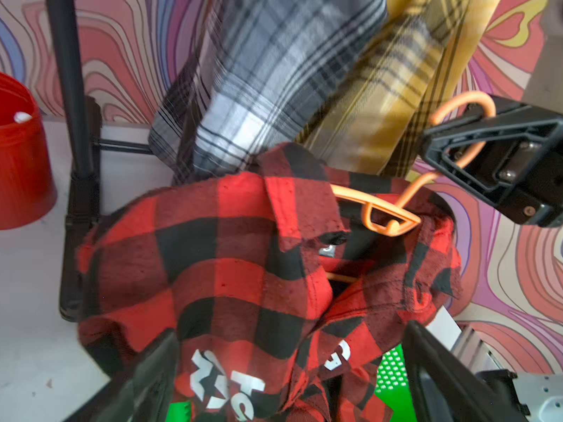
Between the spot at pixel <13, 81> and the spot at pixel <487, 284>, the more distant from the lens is the spot at pixel <487, 284>.
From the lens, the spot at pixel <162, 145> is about 415 mm away.
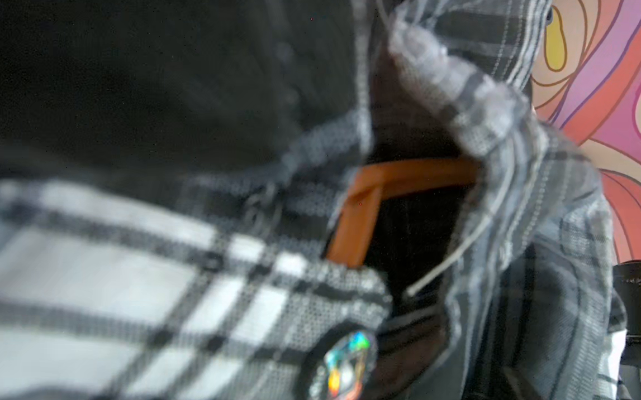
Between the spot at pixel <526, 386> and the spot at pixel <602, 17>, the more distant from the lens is the spot at pixel <602, 17>.
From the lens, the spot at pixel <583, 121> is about 576 mm away.
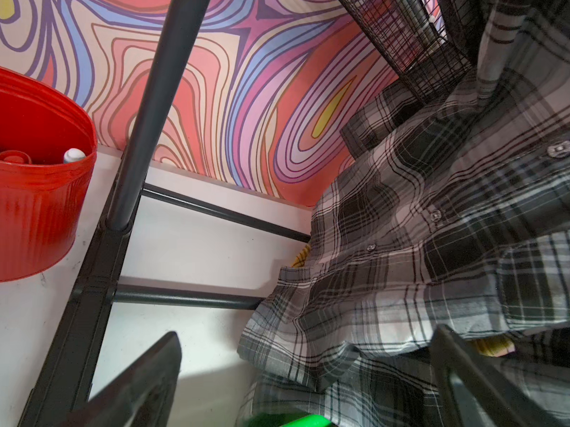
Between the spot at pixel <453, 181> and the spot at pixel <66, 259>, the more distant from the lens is the spot at pixel <66, 259>.
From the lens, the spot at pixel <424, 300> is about 198 mm away.
